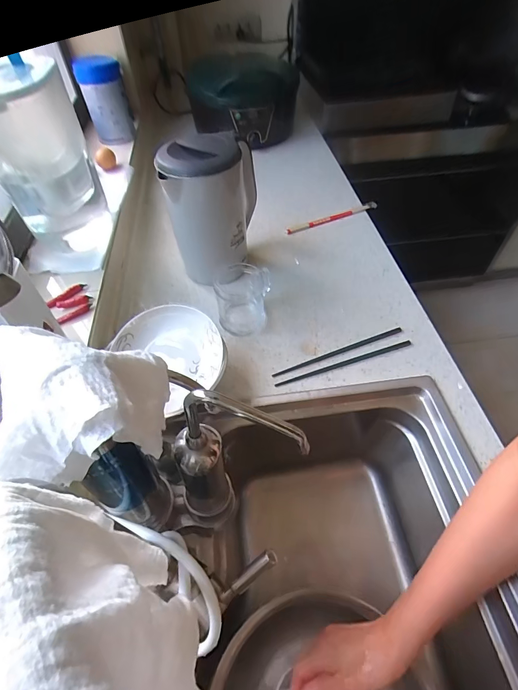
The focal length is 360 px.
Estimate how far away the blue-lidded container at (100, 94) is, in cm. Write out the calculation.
Edges: (92, 54), (116, 145)
Actual size ~ 23.3 cm
Size in pixels = sqrt((116 - 92)**2 + (145 - 54)**2) = 94 px
Distance from the camera = focal length * actual size / size in pixels = 360 * 23.3 / 94 = 89.2 cm
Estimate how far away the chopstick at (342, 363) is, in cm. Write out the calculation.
Edges: (274, 385), (411, 342)
Actual size ~ 23.1 cm
Size in pixels = sqrt((411 - 274)**2 + (385 - 342)**2) = 144 px
Distance from the camera = focal length * actual size / size in pixels = 360 * 23.1 / 144 = 57.8 cm
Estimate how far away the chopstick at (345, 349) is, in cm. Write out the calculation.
Edges: (271, 376), (401, 329)
Actual size ~ 22.9 cm
Size in pixels = sqrt((401 - 271)**2 + (376 - 329)**2) = 138 px
Distance from the camera = focal length * actual size / size in pixels = 360 * 22.9 / 138 = 59.7 cm
